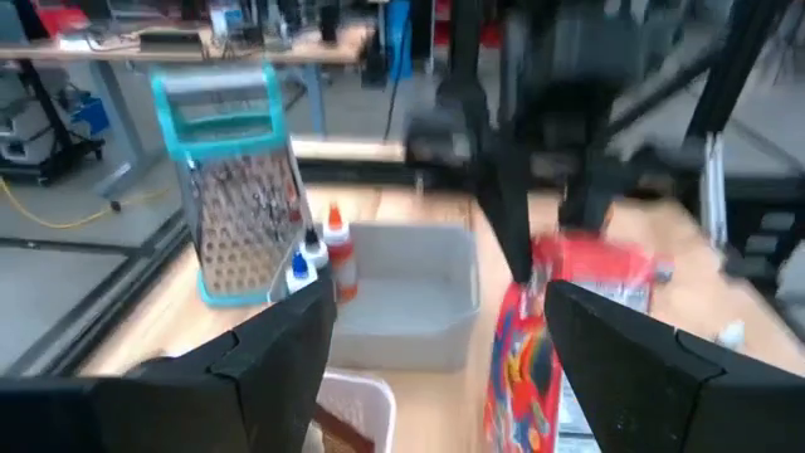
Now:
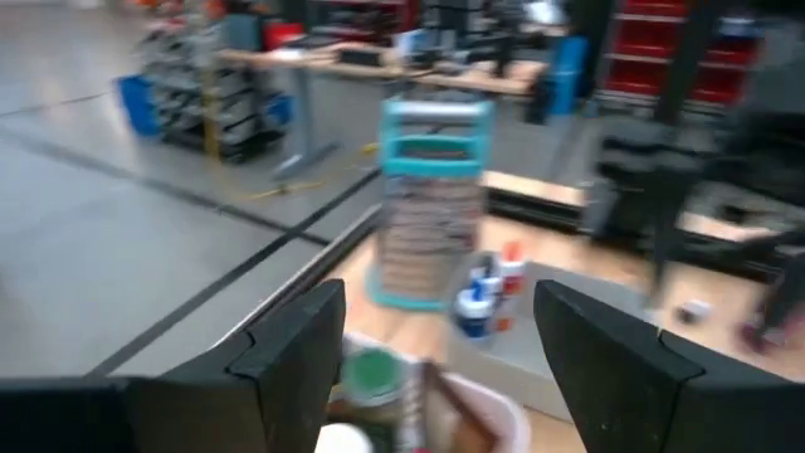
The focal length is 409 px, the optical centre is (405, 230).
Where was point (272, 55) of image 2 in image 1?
[51, 49]
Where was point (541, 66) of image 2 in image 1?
[368, 31]
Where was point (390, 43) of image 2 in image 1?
[210, 23]
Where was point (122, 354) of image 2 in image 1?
out of view
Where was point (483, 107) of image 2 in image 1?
[265, 74]
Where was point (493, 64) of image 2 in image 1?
[320, 35]
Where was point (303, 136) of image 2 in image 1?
[128, 141]
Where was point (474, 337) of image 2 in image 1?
hidden
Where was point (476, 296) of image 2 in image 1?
[300, 273]
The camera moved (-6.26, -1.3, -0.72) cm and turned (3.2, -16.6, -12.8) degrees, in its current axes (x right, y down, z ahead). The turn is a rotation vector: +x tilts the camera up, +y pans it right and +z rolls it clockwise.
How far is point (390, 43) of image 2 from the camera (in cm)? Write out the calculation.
In image 1: (210, 23)
Lens distortion: small
With the camera's turn undone = (210, 23) rotated by (-3.2, 16.6, 12.8) degrees = (385, 43)
Disparity in x = 385 − 390 = -5 px, too small to triangulate
Depth by eye ≈ 245.2 cm
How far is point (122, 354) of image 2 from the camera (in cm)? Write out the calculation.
In image 1: out of view, so can't triangulate
Depth by eye ≈ 150.0 cm
